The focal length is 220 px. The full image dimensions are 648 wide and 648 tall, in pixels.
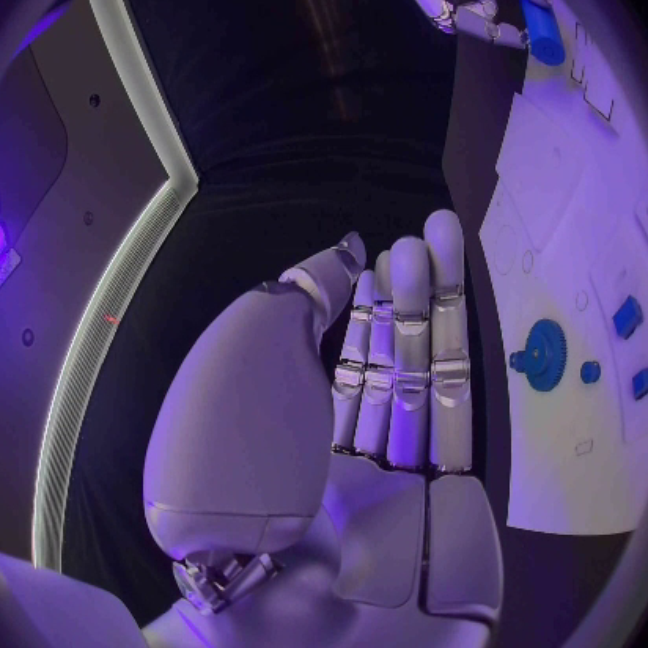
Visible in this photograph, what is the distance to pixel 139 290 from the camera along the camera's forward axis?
111.6 centimetres

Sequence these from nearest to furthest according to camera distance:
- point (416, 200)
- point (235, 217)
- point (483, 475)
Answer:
point (483, 475), point (416, 200), point (235, 217)

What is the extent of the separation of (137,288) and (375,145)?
1.594 metres

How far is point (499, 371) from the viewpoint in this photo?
26.3cm

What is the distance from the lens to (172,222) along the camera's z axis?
3.910 feet

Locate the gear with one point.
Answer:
[540,356]

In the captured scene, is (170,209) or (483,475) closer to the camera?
(483,475)

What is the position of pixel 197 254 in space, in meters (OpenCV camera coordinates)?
(-0.720, -0.325, 1.064)

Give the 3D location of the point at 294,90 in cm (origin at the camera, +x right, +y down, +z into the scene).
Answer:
(-12.2, -87.8, 76.8)

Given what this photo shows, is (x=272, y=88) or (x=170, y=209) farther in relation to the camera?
(x=170, y=209)

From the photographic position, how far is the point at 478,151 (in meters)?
0.319

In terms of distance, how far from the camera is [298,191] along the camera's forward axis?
3.151ft

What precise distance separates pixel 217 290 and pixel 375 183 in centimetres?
82.1

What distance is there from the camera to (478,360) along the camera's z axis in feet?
1.121

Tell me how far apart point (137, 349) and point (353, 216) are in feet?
4.346

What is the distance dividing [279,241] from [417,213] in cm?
58.9

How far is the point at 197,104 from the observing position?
3.043 feet

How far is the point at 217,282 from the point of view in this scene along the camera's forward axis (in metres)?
0.949
